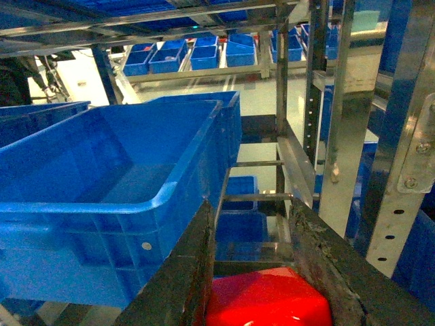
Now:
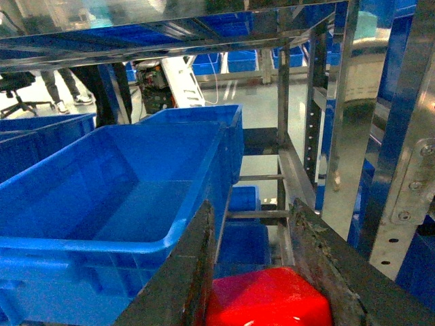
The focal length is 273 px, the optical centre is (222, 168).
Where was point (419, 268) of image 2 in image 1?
[423, 247]
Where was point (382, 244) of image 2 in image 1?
[386, 216]
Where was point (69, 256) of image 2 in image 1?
[49, 219]
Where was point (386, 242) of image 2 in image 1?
[391, 213]
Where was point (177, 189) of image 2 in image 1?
hidden
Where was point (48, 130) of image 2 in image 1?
[40, 114]
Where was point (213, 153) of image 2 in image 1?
[208, 127]
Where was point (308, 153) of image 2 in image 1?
[307, 141]
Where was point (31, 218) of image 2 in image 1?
[17, 194]
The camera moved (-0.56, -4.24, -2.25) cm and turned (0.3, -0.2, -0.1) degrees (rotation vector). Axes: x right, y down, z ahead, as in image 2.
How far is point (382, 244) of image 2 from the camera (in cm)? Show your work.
Same point in image 1: (386, 216)
Lens distortion: small
Corrected for the turn = (386, 216) rotated by (-0.3, 0.2, 0.1) degrees = (387, 218)
Shift in y = 218 − 244 = -26 px
Pixels from centre = 218 − 168 = 50 px
Depth = (focal length × move down − pixels from centre × move ahead) / shift = (273 × (-4.24) − 50 × (-2.25)) / (-26) = (-1157.52 − (-112.5)) / (-26) = -1045.02 / (-26) = 40.2 cm
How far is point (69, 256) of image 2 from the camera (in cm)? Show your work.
Same point in image 1: (49, 219)
Lens distortion: small
Corrected for the turn = (49, 219) rotated by (-0.3, 0.2, 0.1) degrees = (50, 220)
Shift in y = 220 − 256 = -36 px
Pixels from centre = 220 − 168 = 52 px
Depth = (focal length × move down − pixels from centre × move ahead) / shift = (273 × (-4.24) − 52 × (-2.25)) / (-36) = (-1157.52 − (-117)) / (-36) = -1040.52 / (-36) = 28.9 cm
